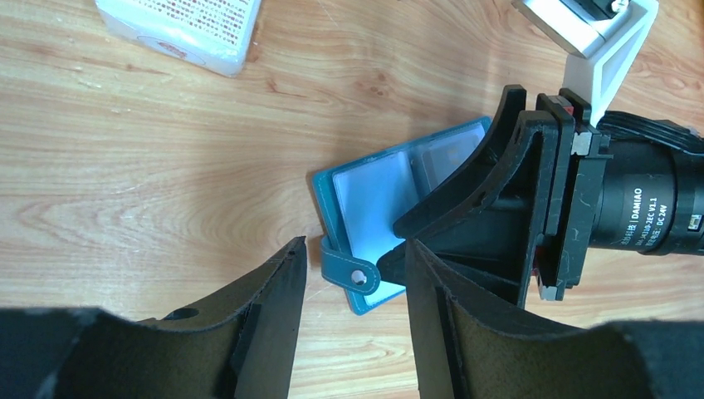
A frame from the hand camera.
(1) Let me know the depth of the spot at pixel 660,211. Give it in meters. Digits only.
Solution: 0.156
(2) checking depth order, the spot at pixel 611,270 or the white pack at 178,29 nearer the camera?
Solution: white pack at 178,29
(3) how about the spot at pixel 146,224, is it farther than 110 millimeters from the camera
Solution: Yes
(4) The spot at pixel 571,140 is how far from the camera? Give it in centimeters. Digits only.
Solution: 14.0
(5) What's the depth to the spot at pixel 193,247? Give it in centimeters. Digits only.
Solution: 20.8
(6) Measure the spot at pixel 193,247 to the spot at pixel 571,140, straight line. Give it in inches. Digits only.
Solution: 7.8
